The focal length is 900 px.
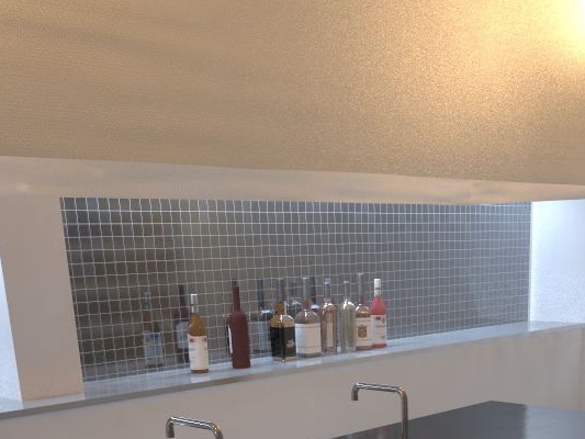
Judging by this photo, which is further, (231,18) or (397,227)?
(397,227)

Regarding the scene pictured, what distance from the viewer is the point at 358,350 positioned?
2411 millimetres

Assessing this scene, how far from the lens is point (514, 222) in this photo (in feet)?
10.1

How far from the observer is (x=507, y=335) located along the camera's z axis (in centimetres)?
269

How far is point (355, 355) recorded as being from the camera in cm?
231

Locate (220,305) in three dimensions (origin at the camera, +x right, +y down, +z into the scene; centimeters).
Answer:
(-17, 20, 225)

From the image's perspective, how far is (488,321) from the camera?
299 cm

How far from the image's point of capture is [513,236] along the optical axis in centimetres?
308

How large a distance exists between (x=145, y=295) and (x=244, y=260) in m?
0.30

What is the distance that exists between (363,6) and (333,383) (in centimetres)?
139

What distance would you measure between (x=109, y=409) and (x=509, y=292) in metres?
1.69

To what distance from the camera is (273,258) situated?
2374 mm

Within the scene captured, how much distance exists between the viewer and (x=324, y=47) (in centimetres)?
89

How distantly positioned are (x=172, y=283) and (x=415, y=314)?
2.83ft

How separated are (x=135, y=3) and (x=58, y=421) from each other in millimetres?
1123

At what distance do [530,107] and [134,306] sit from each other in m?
1.20

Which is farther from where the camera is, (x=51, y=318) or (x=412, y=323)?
(x=412, y=323)

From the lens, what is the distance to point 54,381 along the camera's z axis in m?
1.81

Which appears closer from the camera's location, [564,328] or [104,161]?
[104,161]

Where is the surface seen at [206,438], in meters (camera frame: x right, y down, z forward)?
(-0.19, 0.45, 1.93)

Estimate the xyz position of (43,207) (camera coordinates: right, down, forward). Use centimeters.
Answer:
(-46, -1, 183)

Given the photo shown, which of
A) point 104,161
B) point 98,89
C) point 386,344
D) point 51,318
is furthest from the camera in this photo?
point 386,344

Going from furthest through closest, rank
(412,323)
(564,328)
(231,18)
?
(564,328)
(412,323)
(231,18)
